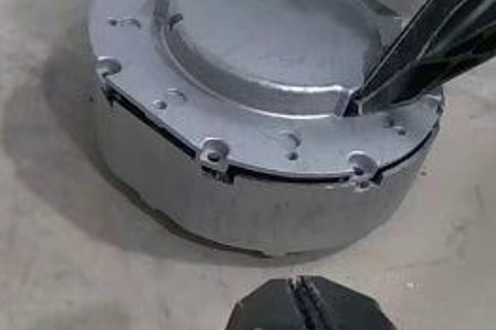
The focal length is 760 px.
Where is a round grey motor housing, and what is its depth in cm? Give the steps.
Location: (234, 59)
Edges: (95, 104), (442, 104)
Size in pixels = 442 - 95 = 347 px
Actual size ~ 8.7 cm
Depth = focal length * actual size / size in pixels = 760 * 8.7 / 347 = 19.1 cm
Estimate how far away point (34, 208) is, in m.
0.19
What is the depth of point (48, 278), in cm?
18.0
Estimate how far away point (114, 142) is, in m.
0.19
